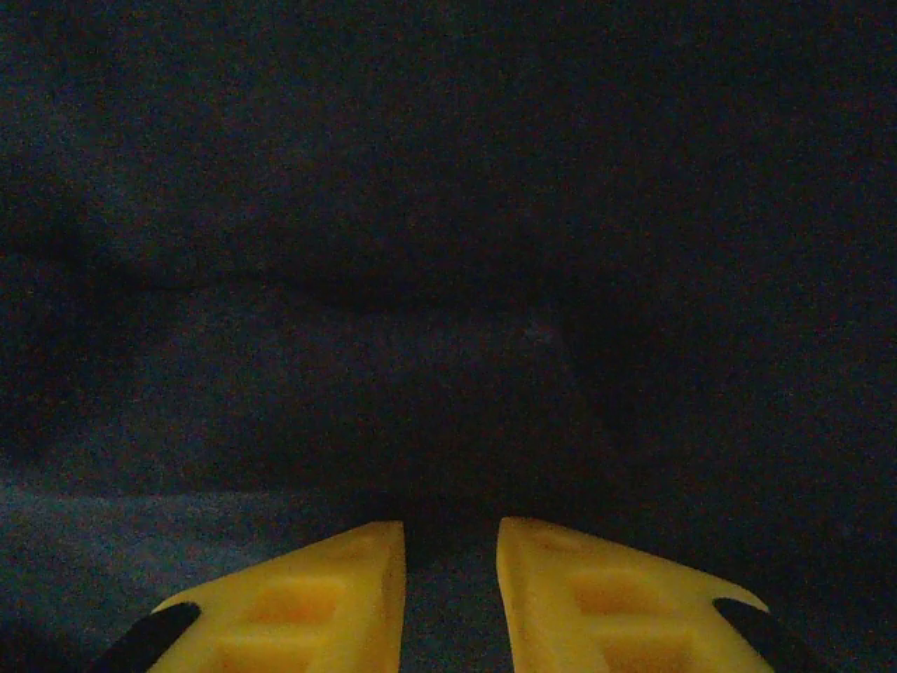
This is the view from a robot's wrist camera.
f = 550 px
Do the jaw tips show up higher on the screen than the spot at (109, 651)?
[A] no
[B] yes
B
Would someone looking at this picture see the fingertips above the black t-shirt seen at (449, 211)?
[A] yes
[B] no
B
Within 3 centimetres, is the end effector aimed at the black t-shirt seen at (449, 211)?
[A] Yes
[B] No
B
